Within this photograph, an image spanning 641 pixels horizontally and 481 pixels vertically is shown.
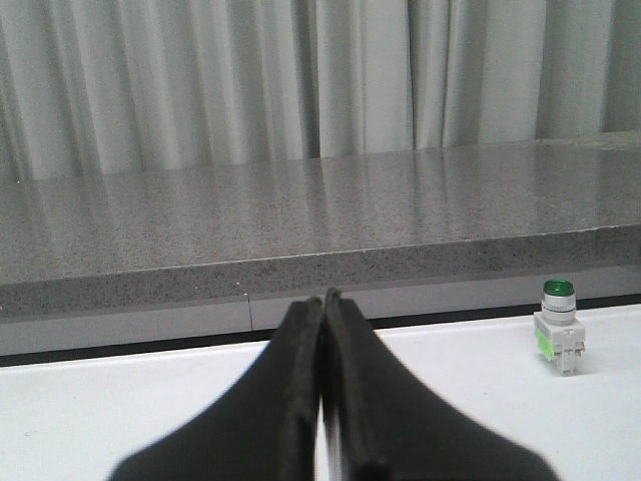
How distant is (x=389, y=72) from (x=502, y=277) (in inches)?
25.20

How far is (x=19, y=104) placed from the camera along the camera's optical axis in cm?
104.1

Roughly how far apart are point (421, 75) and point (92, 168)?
0.76 meters

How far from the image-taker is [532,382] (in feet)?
1.42

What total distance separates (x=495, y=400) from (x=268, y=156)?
0.81 meters

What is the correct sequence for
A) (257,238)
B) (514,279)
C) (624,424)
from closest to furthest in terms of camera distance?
(624,424)
(514,279)
(257,238)

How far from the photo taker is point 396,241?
53.1 centimetres

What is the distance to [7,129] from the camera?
42.62 inches

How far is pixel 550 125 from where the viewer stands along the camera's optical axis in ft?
3.81

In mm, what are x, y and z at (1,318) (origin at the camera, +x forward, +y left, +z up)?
(519, 336, -105)

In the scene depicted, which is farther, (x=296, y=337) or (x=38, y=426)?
(x=38, y=426)

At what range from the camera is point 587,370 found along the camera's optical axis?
0.44m

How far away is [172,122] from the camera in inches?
41.57

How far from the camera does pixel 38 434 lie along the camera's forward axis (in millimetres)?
423

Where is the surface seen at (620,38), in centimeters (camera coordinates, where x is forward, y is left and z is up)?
(109.2, -66.0, 39.6)

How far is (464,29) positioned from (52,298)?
0.91 metres

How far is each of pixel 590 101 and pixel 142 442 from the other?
114.9cm

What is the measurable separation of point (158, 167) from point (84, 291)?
63.8 centimetres

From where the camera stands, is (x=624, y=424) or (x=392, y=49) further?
(x=392, y=49)

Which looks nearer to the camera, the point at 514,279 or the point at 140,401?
the point at 140,401

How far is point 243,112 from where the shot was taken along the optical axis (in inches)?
41.93

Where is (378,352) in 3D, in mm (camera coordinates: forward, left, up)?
(91, -11, -25)

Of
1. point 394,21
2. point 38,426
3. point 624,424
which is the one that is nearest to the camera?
point 624,424
